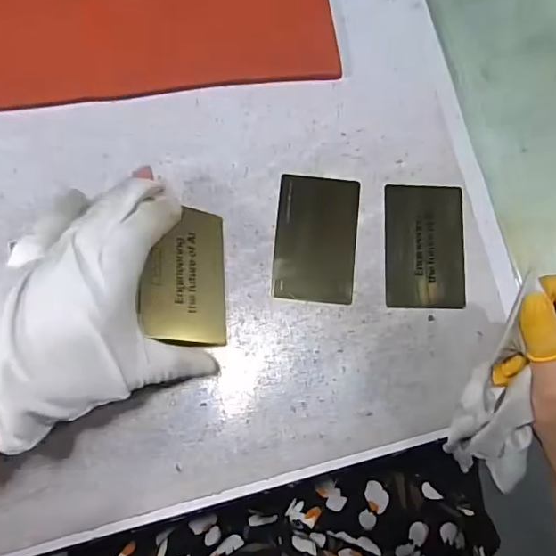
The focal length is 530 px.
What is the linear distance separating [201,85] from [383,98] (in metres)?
0.13

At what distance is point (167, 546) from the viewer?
398 mm

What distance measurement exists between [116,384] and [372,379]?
15.1 cm

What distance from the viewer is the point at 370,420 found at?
1.056ft

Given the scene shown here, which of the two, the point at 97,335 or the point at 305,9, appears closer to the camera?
the point at 97,335

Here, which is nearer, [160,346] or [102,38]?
[160,346]

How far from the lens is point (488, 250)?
34.8 centimetres

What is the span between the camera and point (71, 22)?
38.3 centimetres

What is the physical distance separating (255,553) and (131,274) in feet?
0.66

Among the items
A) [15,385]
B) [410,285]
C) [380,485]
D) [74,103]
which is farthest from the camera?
[380,485]

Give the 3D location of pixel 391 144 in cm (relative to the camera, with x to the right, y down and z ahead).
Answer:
(8.0, -9.1, 36.9)

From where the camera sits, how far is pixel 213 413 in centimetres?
32.6

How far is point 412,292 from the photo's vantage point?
0.34 m

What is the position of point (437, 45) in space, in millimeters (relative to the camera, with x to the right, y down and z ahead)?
(117, -168, 389)

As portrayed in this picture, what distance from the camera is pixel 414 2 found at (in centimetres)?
39.7

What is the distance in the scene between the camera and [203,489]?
0.32m

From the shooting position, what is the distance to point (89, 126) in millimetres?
373

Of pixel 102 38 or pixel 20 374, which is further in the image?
pixel 102 38

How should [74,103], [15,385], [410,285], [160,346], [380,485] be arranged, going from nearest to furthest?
[15,385] < [160,346] < [410,285] < [74,103] < [380,485]

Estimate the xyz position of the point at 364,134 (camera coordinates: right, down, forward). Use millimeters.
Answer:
(61, -98, 370)

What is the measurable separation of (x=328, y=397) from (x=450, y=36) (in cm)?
27.7

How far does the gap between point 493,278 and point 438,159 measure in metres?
0.09

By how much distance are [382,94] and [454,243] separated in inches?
4.64
